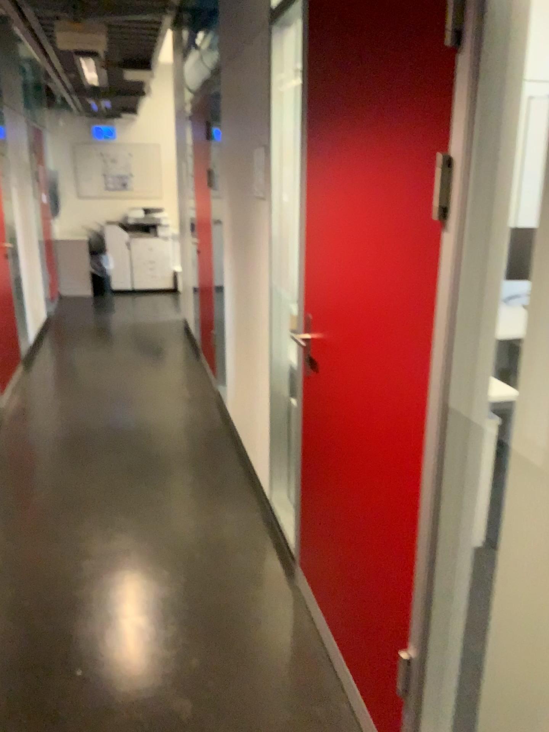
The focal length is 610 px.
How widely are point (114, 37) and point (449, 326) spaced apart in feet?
8.98

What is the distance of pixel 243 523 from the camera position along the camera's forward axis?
296cm

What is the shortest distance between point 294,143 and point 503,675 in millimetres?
1970

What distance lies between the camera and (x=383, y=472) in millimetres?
1607

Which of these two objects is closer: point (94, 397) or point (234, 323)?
point (234, 323)

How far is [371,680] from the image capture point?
1.74 m

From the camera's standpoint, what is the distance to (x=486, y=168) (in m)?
1.12

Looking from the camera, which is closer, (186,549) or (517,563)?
(517,563)

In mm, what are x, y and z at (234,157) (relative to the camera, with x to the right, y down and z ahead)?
(-200, -1033, 3164)

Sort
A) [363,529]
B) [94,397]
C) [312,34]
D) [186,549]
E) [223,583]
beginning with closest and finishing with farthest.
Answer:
[363,529], [312,34], [223,583], [186,549], [94,397]

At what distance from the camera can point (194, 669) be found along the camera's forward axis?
2.08 metres

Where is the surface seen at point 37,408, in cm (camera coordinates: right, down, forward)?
(-171, 37, 445)

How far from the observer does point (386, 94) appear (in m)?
1.42

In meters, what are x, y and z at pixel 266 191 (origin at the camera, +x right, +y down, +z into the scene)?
(-0.03, -0.76, 2.81)

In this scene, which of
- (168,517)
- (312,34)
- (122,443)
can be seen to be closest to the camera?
(312,34)

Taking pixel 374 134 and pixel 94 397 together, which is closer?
pixel 374 134

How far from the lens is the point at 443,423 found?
4.24 feet

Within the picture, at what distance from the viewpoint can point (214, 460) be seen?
3.65 m

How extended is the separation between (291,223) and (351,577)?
4.66ft

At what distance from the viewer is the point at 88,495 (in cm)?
323

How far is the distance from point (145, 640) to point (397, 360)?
4.78 feet

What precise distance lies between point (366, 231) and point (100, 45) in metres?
2.31

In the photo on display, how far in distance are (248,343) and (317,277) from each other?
1.28 metres
